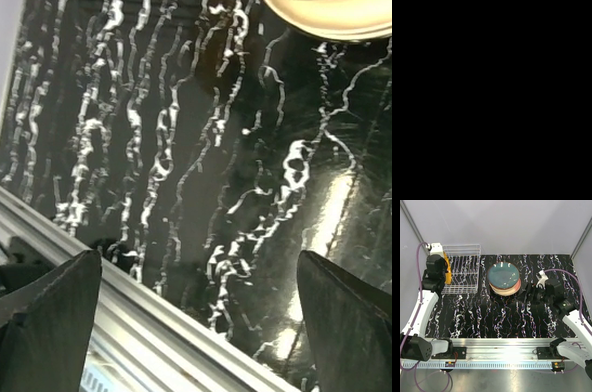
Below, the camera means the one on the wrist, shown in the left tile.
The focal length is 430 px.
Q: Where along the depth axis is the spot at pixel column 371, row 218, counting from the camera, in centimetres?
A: 32.4 cm
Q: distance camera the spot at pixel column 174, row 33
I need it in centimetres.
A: 46.2 cm
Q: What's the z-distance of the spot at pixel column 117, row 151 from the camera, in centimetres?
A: 51.5 cm
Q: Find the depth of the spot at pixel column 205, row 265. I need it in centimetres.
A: 42.4 cm
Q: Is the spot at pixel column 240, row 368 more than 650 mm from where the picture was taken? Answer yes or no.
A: no
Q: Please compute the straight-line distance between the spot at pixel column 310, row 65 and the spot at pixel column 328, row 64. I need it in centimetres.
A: 1.7 cm
